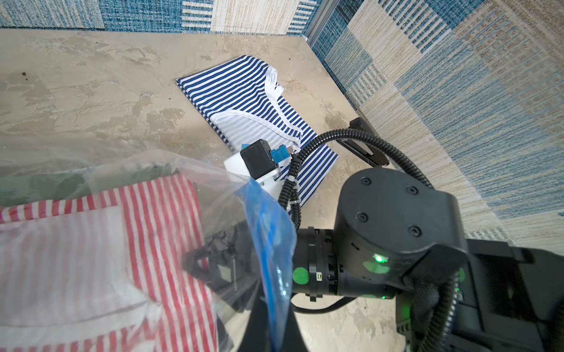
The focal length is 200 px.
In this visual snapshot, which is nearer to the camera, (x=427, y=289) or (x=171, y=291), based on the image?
(x=427, y=289)

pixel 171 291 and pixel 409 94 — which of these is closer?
pixel 171 291

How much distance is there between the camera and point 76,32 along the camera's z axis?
1.045ft

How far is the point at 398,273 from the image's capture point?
13.1 centimetres

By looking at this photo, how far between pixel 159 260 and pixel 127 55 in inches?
13.16

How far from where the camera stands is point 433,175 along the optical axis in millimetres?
522

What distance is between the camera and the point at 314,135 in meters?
0.44

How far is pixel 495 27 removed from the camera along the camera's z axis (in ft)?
1.22

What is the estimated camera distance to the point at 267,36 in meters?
0.55

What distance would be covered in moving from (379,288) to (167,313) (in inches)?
7.67

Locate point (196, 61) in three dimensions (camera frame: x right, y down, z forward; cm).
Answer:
(-15.5, -20.8, 40.1)

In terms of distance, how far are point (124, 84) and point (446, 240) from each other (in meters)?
0.43

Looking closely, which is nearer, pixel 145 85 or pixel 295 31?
pixel 145 85

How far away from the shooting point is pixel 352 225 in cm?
12.1

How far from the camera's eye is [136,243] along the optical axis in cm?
20.5

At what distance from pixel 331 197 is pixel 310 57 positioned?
42.3 centimetres

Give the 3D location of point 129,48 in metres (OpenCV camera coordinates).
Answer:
(-0.254, -0.203, 0.348)

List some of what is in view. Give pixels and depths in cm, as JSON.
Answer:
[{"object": "vacuum bag", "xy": [128, 159], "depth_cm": 27.4}]
